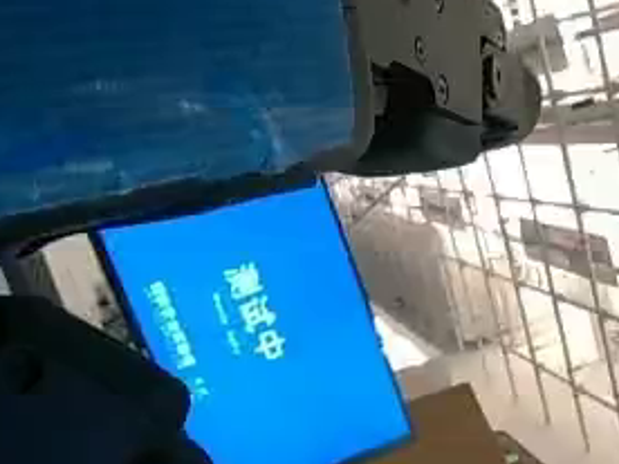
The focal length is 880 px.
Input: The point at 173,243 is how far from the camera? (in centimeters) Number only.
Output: 138.5
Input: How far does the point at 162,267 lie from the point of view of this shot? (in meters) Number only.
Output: 1.385
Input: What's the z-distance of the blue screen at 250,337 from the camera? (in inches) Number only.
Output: 56.1
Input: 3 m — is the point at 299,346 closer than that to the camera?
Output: Yes
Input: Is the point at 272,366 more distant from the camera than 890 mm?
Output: Yes
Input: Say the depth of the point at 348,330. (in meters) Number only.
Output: 1.463
